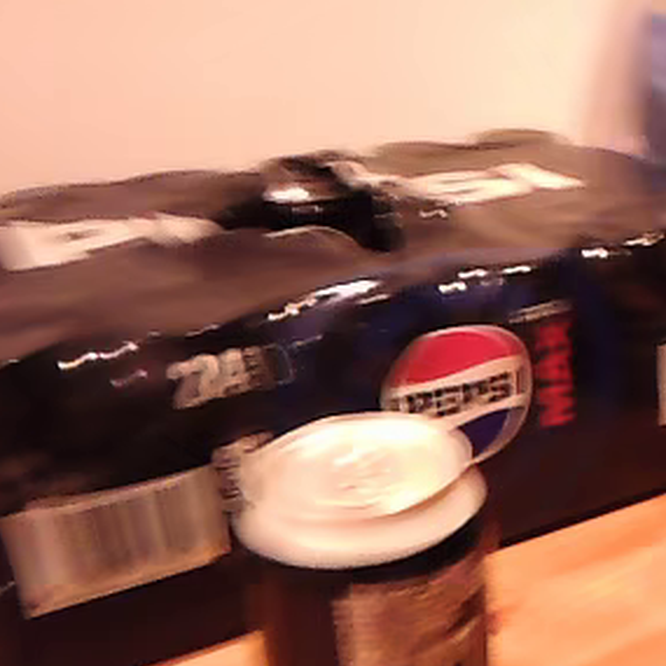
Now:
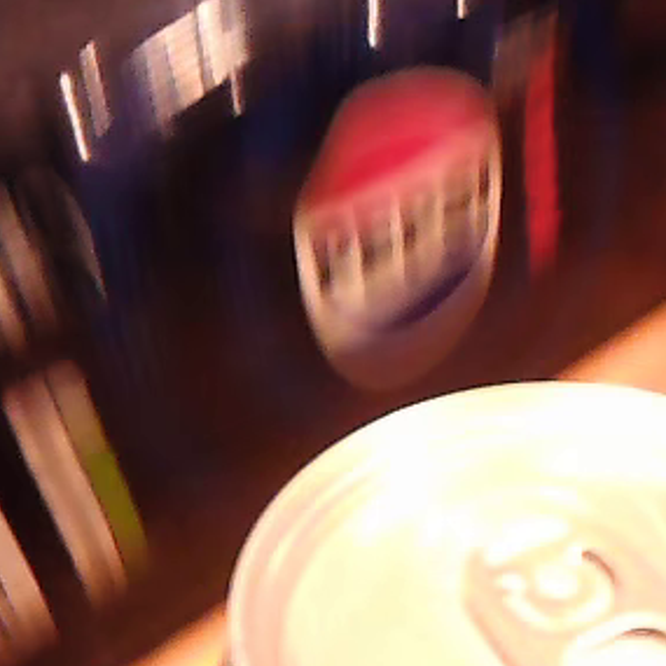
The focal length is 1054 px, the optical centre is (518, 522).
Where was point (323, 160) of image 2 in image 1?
[415, 358]
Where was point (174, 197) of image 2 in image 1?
[332, 364]
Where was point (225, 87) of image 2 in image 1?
[367, 317]
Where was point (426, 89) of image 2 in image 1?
[480, 330]
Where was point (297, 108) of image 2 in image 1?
[403, 331]
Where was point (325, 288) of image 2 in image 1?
hidden
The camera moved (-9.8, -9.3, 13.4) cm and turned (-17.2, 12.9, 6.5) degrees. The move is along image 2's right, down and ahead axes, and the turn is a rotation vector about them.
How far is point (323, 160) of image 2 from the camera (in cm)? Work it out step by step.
In image 1: (415, 358)
Lens distortion: small
Without the rotation = (415, 358) rotated by (17.2, -12.9, -6.5) degrees = (99, 17)
Shift in x = 99 - 323 = -224 px
Pixels from centre = 99 - 518 = -419 px
Depth = (focal length * move right - pixels from centre * move ahead) / shift = (1054 * (-9.8) - (-419) * 13.4) / (-224) = (-10329.2 - (-5614.6)) / (-224) = -4714.6 / (-224) = 21.0 cm
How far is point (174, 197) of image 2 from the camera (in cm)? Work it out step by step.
In image 1: (332, 364)
Lens distortion: small
Without the rotation = (332, 364) rotated by (17.2, -12.9, -6.5) degrees = (-2, 29)
Shift in x = -2 - 174 = -176 px
Pixels from centre = -2 - 518 = -520 px
Depth = (focal length * move right - pixels from centre * move ahead) / shift = (1054 * (-9.8) - (-520) * 13.4) / (-176) = (-10329.2 - (-6968)) / (-176) = -3361.2 / (-176) = 19.1 cm
